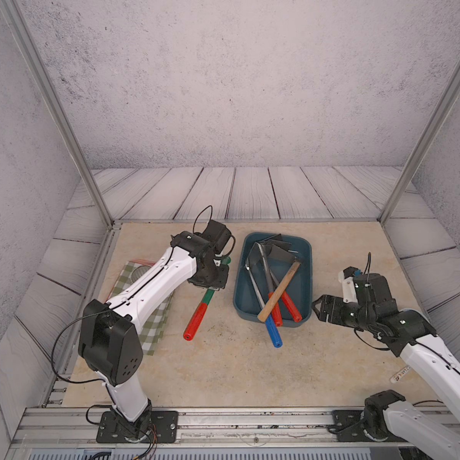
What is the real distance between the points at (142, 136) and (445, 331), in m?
1.176
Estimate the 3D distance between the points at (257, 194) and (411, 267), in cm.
64.1
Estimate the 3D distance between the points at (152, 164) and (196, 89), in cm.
32.2
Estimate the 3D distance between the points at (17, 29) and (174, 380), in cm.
101.0
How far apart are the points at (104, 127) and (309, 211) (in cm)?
84.4
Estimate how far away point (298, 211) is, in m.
1.245
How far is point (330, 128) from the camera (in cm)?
96.6
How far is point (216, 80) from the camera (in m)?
0.857
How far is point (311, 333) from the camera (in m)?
0.917
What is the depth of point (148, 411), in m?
0.675
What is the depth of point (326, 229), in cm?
121.1
